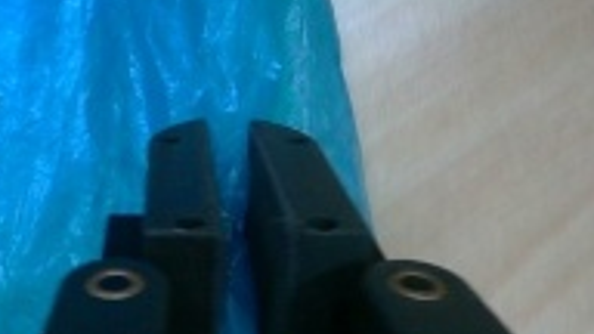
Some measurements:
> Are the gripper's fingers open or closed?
They are slightly open, with a narrow gap between them.
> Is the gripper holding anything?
It doesn't appear to be holding anything, though its fingers are over the blue plastic and may be touching it.
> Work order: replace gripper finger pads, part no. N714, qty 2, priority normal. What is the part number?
N714
> Which lies at a shorter distance from the camera: the table @ (592, 20) or the blue plastic bag @ (51, 51)?
The blue plastic bag
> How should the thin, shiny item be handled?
Pinch a loose fold gently and lift slowly so the thin plastic doesn't tear.
